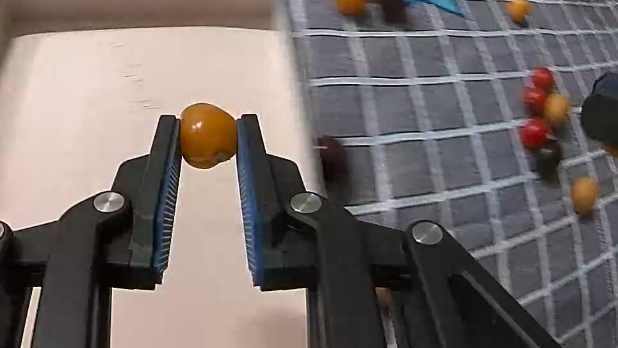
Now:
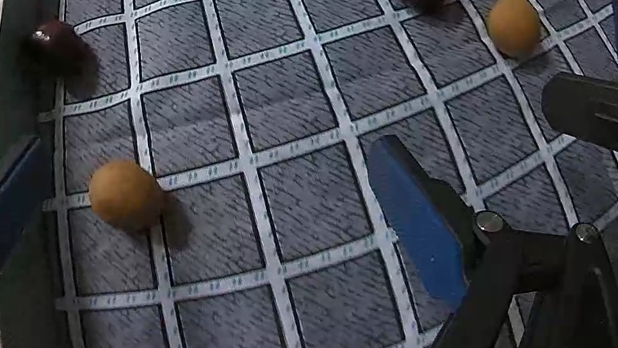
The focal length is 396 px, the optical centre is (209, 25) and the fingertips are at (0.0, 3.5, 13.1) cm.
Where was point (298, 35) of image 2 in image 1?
[480, 180]
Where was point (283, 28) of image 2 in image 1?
[472, 173]
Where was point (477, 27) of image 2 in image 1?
[566, 190]
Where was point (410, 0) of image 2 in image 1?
[537, 166]
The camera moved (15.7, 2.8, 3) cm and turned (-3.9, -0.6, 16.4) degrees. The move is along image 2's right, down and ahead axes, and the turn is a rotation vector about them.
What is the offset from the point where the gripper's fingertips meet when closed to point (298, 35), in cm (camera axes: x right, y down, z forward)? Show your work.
In image 1: (480, 180)
Lens distortion: too large to triangulate
Depth ≈ 16.7 cm
Right of the camera = (x − centre x) × depth / focal length = (298 − 209) × 16.7 / 396 = 3.8 cm
Down from the camera = (y − centre y) × depth / focal length = (35 − 25) × 16.7 / 396 = 0.4 cm
Offset = (right, down, depth) − fingertips = (3.8, 0.4, 16.7) − (0.0, 3.5, 13.1) = (3.8, -3.1, 3.6) cm
Between the fingers? no
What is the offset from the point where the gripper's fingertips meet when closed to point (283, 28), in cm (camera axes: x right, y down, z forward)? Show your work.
In image 1: (472, 173)
Lens distortion: too large to triangulate
Depth ≈ 17.1 cm
Right of the camera = (x − centre x) × depth / focal length = (283 − 209) × 17.1 / 396 = 3.2 cm
Down from the camera = (y − centre y) × depth / focal length = (28 − 25) × 17.1 / 396 = 0.1 cm
Offset = (right, down, depth) − fingertips = (3.2, 0.1, 17.1) − (0.0, 3.5, 13.1) = (3.2, -3.4, 4.0) cm
Between the fingers? no
